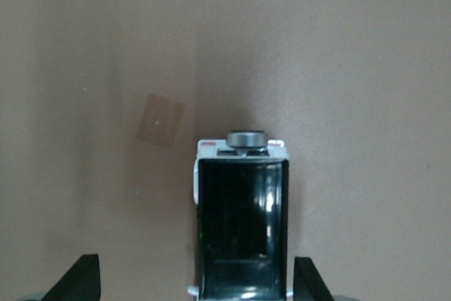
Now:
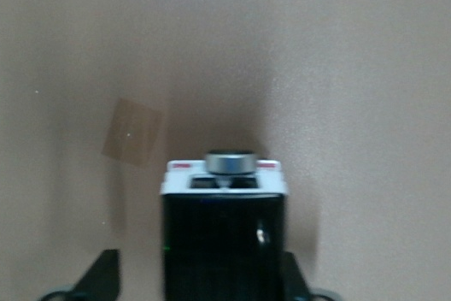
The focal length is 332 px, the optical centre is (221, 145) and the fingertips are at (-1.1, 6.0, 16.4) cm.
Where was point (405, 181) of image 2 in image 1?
[379, 158]
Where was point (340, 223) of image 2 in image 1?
[326, 192]
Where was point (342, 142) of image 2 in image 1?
[327, 127]
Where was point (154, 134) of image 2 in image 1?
[177, 122]
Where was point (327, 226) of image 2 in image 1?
[316, 195]
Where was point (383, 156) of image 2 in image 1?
[360, 137]
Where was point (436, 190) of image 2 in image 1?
[405, 165]
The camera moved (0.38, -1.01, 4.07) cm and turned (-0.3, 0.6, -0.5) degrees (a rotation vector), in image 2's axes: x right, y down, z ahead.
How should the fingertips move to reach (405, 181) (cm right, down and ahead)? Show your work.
Same point in image 1: (379, 158)
Lens distortion: small
Without the rotation = (379, 158) rotated by (0.3, -0.6, 0.5) degrees = (375, 158)
Shift in x = 375 - 405 = -30 px
Pixels from centre = 375 - 221 = 154 px
Depth = (focal length · move right - pixels from centre · move ahead) / shift = (332 · 0.38 - 154 · 4.07) / (-30) = (126.16 - 626.78) / (-30) = -500.62 / (-30) = 16.7 cm
Right of the camera = (x - centre x) · depth / focal length = (405 - 221) · 16.7 / 332 = 9.3 cm
Down from the camera = (y - centre y) · depth / focal length = (181 - 145) · 16.7 / 332 = 1.8 cm
Offset = (right, down, depth) - fingertips = (9.3, 1.8, 16.7) - (-1.1, 6.0, 16.4) = (10.4, -4.2, 0.3) cm
Would closing now pinch that exact spot? no
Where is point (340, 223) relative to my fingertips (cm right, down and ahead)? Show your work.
Same point in image 1: (326, 192)
Lens distortion: small
Without the rotation = (326, 192) rotated by (0.3, -0.6, 0.5) degrees = (322, 191)
Shift in y = 191 - 223 = -32 px
Pixels from centre = 191 - 145 = 46 px
Depth = (focal length · move down - pixels from centre · move ahead) / shift = (332 · (-1.01) - 46 · 4.07) / (-32) = (-335.32 - 187.22) / (-32) = -522.54 / (-32) = 16.3 cm
Right of the camera = (x - centre x) · depth / focal length = (340 - 221) · 16.3 / 332 = 5.8 cm
Down from the camera = (y - centre y) · depth / focal length = (223 - 145) · 16.3 / 332 = 3.8 cm
Offset = (right, down, depth) - fingertips = (5.8, 3.8, 16.3) - (-1.1, 6.0, 16.4) = (6.9, -2.2, -0.1) cm
Would closing now pinch that exact spot? no
